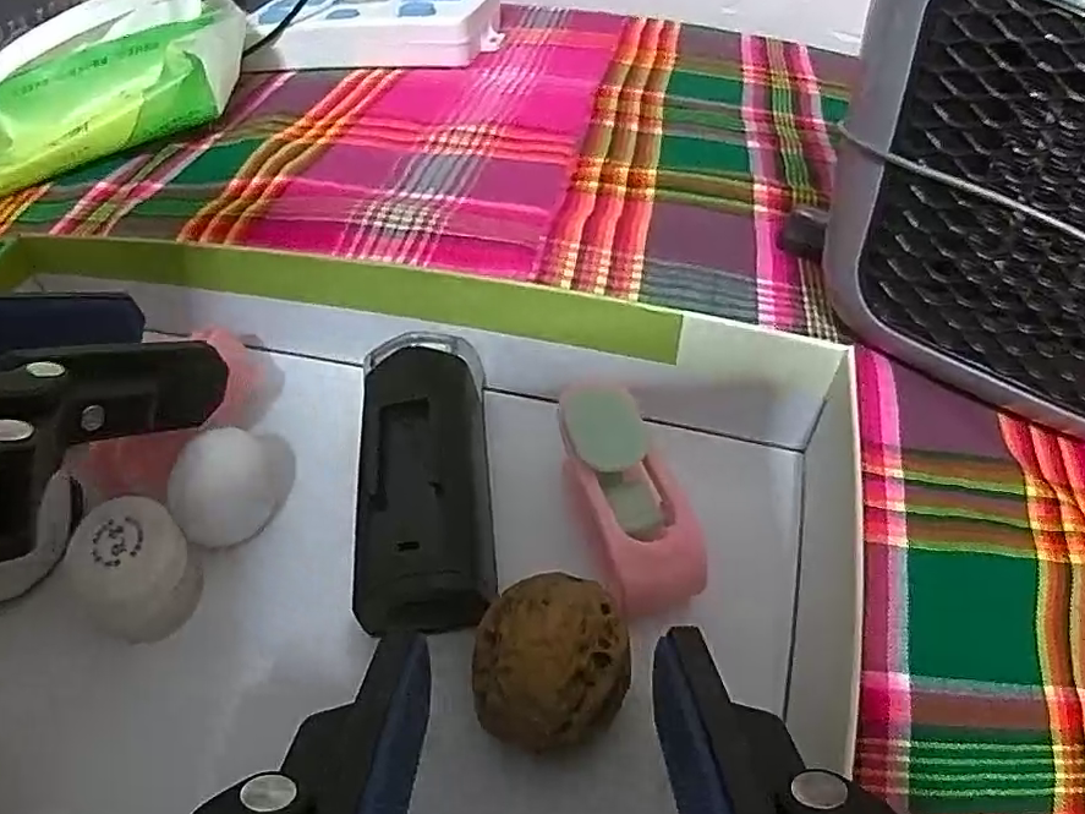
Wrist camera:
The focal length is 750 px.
how wide the pink sharpener at <645, 529> is (centimeters)?
=> 1.9 centimeters
I need the length of the pink sharpener at <645, 529>.
(A) 8.4 centimeters (B) 2.9 centimeters (C) 5.0 centimeters (D) 1.7 centimeters
=> (C) 5.0 centimeters
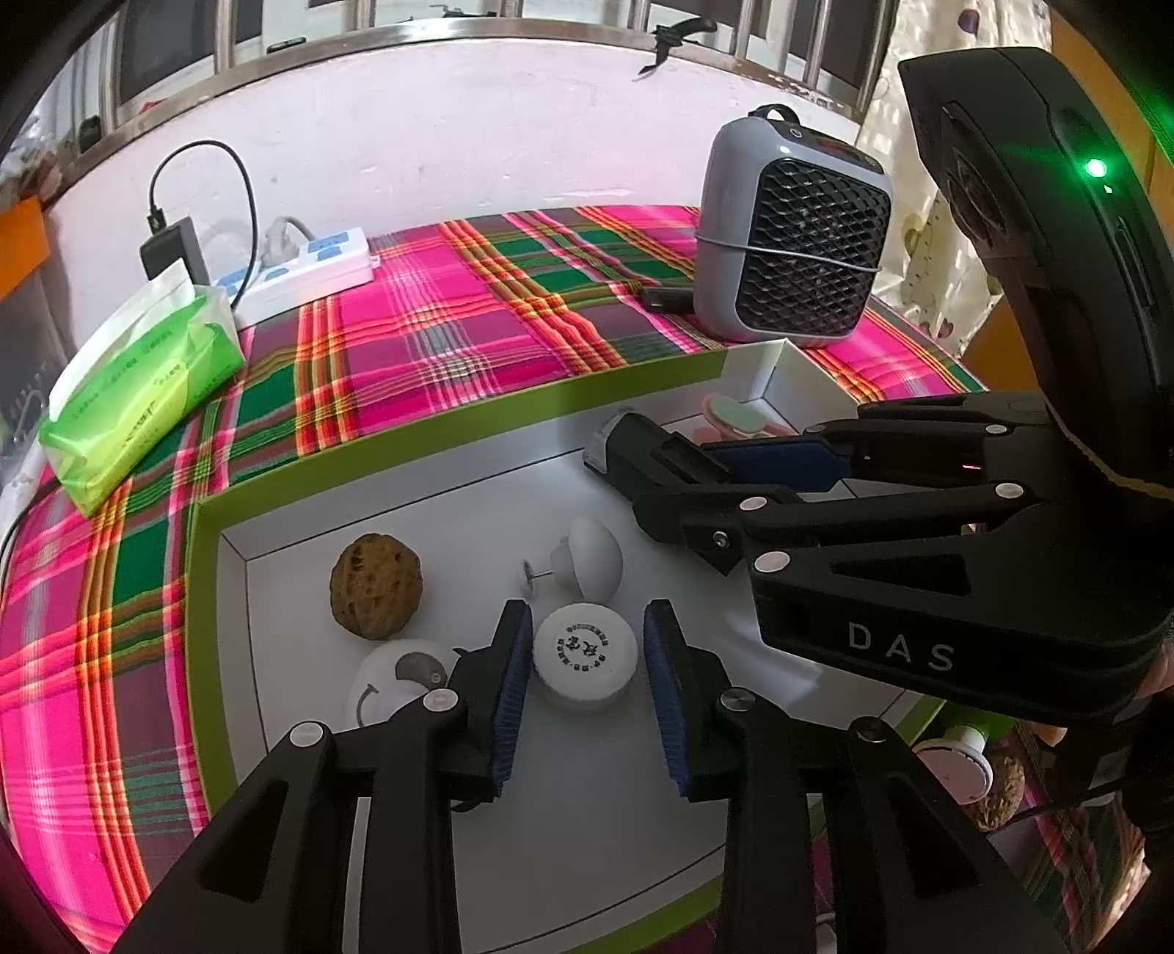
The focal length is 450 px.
how wide the white cap at <585, 647> is?
(A) 5.0 centimeters (B) 19.0 centimeters (C) 2.6 centimeters (D) 9.8 centimeters
=> (C) 2.6 centimeters
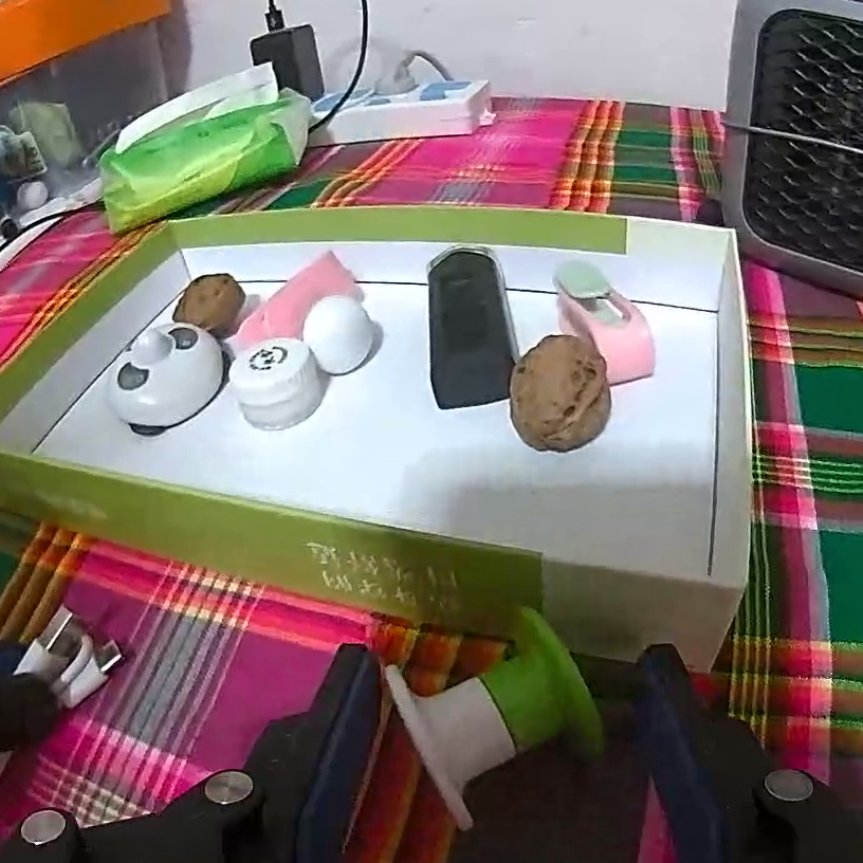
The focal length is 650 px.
how wide the white jar at <273, 381> is?
(A) 2.7 centimeters (B) 1.5 centimeters
=> (A) 2.7 centimeters
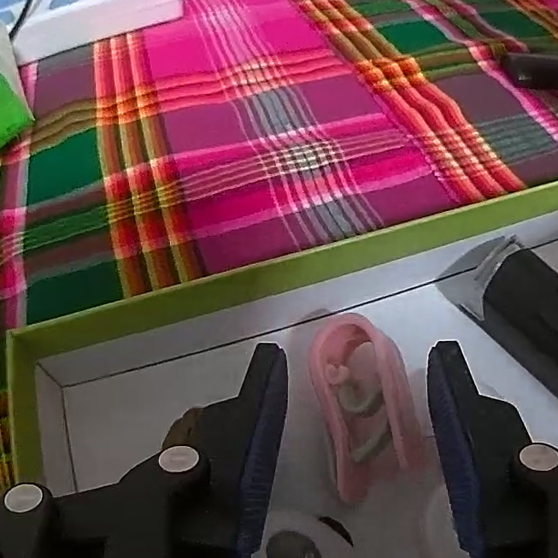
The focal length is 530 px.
how wide the pink clip at <358, 377> is?
(A) 2.3 centimeters (B) 0.5 centimeters (C) 1.1 centimeters
=> (A) 2.3 centimeters
